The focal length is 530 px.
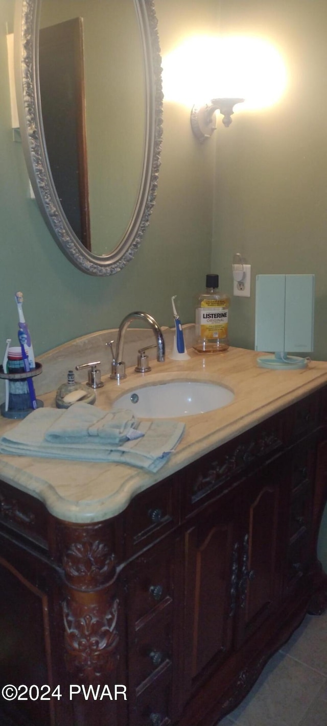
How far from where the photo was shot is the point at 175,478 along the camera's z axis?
3.14ft

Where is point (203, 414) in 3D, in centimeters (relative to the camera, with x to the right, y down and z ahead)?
(8, 11, 111)

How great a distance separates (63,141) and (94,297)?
38cm

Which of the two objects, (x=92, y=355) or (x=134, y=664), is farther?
(x=92, y=355)

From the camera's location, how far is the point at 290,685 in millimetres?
1427

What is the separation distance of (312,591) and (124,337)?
1.00 meters

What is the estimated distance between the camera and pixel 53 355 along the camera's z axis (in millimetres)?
1253

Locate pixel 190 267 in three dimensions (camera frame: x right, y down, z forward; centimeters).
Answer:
(9, -31, 172)

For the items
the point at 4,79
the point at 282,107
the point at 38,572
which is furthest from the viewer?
the point at 282,107

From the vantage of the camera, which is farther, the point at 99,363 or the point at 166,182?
the point at 166,182

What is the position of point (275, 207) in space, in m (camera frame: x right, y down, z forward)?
(0.34, -0.48, 1.63)

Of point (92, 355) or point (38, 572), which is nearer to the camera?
point (38, 572)

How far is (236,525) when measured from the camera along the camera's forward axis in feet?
3.95

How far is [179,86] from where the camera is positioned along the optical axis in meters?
1.54

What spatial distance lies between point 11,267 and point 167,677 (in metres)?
0.91

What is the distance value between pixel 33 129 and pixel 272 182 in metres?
0.80

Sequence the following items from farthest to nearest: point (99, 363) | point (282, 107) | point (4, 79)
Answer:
point (282, 107) > point (99, 363) > point (4, 79)

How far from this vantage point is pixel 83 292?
1.34 metres

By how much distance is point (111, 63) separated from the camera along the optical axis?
129 cm

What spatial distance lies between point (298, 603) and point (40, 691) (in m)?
0.86

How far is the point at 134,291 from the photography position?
4.95ft

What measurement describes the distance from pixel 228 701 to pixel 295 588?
387 mm

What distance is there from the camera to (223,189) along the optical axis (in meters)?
1.74
